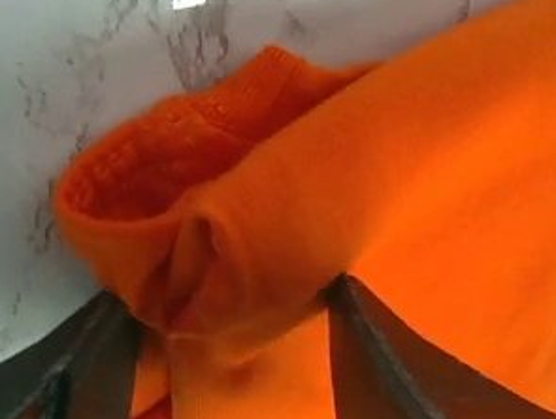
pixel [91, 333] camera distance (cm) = 10.9
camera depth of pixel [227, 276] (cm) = 12.5
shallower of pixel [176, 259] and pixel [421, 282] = pixel [176, 259]
